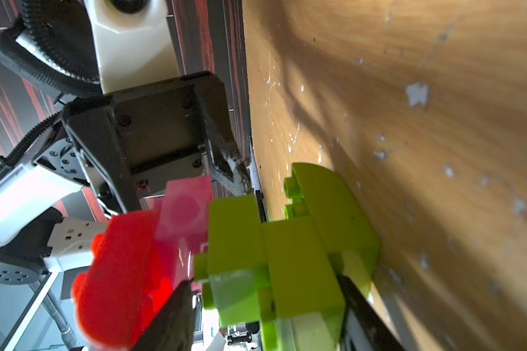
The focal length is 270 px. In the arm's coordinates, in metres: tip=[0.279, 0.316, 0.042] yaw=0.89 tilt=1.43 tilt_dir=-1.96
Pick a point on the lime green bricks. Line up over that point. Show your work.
Lime green bricks: at (267, 259)
Where the gripper would land: (364, 276)
Offset right in the picture ≈ -0.001 m
Offset up in the picture ≈ 0.021 m
Picture right, in the arm's axes = (cos(yaw), sin(yaw)) = (cos(0.89), sin(0.89)) = (0.629, 0.777)
Picture up, in the arm's axes = (-sin(yaw), cos(yaw)) = (-0.777, 0.629)
Move = offset right × picture right + offset up × picture up = -0.001 × (0.629, 0.777) + 0.021 × (-0.777, 0.629) = (-0.017, 0.012) m
Goal = tip + move = (0.279, 0.316) + (-0.017, 0.012) = (0.262, 0.328) m
Length of the move = √((-0.017)² + 0.012²) = 0.021 m
Lined up already (within 0.02 m)? 0.021 ≥ 0.02, so no
